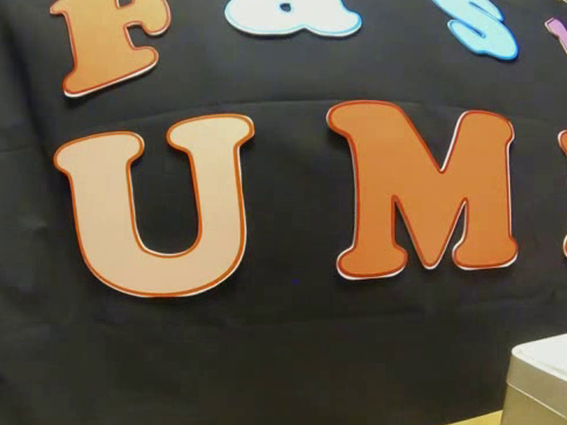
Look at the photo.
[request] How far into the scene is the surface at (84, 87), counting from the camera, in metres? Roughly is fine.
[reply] Around 0.59m.
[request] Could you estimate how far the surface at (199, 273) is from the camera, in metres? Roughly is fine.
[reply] Around 0.59m.
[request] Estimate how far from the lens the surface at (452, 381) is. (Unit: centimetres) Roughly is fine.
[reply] Approximately 63cm.
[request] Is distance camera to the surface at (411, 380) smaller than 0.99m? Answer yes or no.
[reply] Yes
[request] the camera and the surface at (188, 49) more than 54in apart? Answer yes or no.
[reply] No
